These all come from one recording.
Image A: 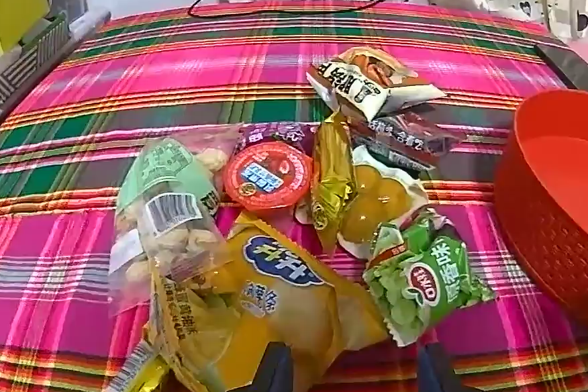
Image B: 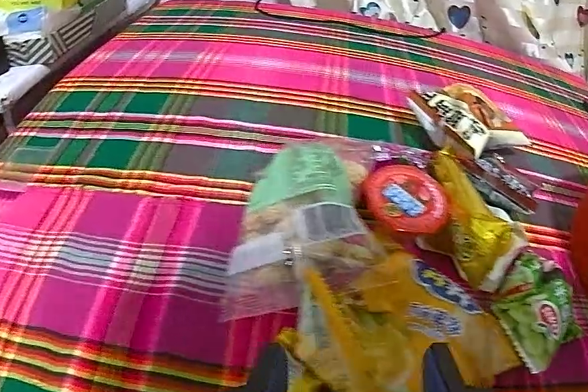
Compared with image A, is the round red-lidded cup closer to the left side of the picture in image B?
no
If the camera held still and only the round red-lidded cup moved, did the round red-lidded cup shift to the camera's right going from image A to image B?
yes
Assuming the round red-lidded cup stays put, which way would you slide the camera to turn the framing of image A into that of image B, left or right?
left
